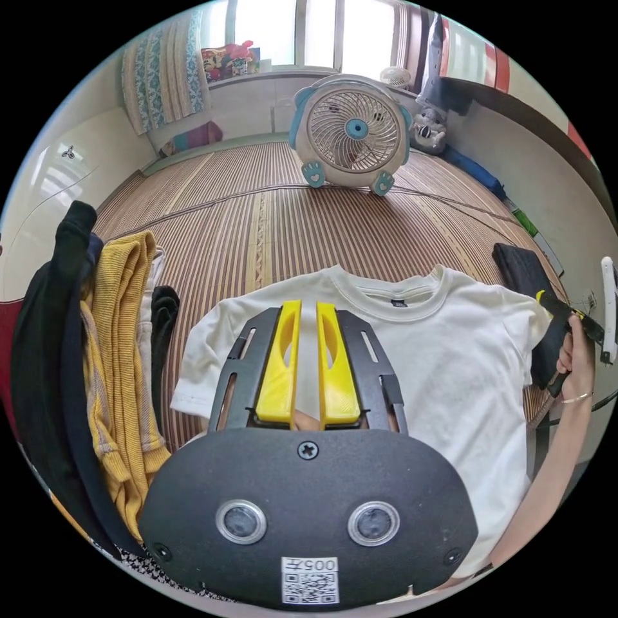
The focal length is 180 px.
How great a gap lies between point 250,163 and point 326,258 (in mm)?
684

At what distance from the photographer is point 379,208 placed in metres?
0.454

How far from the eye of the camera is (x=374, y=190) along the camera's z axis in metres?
0.461

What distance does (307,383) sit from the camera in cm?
24.4

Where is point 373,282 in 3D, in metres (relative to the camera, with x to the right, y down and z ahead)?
(0.117, -0.057, 0.324)

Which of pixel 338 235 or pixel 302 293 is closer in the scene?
pixel 302 293

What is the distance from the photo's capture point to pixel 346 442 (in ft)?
0.158

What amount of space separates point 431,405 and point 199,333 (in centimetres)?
39.0

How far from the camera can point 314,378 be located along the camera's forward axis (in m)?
0.249

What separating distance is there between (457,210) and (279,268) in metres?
0.728

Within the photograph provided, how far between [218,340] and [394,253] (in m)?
0.388

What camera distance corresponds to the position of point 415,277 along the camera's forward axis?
1.085 ft

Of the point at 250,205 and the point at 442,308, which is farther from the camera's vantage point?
the point at 250,205

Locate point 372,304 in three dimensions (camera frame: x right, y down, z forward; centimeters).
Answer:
(10.3, -1.3, 29.4)

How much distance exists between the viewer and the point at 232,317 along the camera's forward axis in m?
0.273

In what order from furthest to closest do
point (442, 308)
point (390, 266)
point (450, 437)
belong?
point (390, 266) > point (442, 308) > point (450, 437)

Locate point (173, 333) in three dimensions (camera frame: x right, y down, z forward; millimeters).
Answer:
(-239, 35, 262)

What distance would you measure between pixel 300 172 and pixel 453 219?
1.893 ft

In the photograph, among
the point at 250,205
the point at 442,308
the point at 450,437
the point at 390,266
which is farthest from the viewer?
the point at 250,205

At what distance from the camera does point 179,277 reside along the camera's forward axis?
1.041 ft

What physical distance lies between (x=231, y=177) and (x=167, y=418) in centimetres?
77.9

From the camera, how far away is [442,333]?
0.280 metres

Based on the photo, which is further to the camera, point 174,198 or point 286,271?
point 174,198
